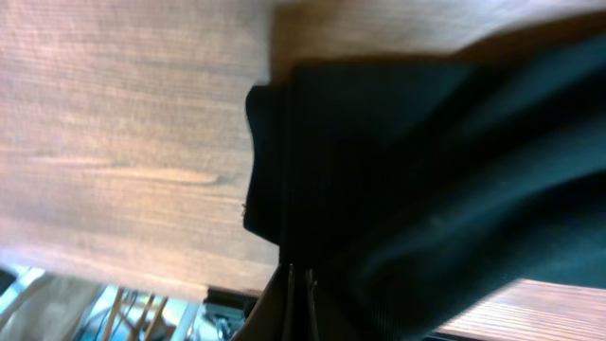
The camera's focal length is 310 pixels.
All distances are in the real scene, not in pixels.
spatial distance pixel 15,106 to pixel 26,191	0.128 meters
pixel 402,58 camera depth	0.150 meters
real distance pixel 444,78 to pixel 18,47	0.253 meters
depth diff pixel 15,106 - pixel 18,47	0.037 meters
